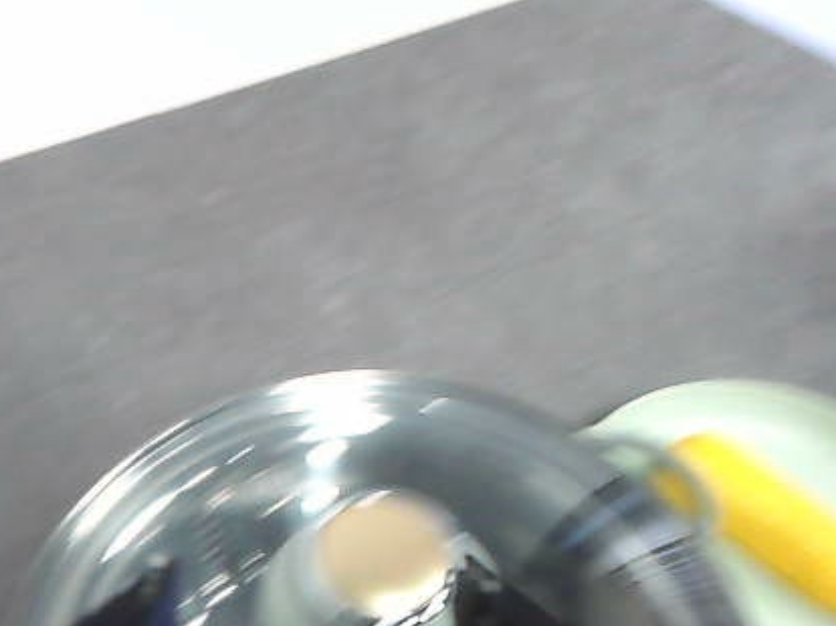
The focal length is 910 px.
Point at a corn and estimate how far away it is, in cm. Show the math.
Pixel: (772, 517)
Edges: (772, 568), (819, 503)
Span in the image = √((819 - 772)² + (568 - 503)²) = 80 px
Physical span ≈ 4.3 cm
Distance from the camera = focal length · physical span / span in the image = 910 · 4.3 / 80 = 48.9 cm
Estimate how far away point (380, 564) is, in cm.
25.4
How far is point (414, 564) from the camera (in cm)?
25.3
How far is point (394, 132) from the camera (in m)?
0.752
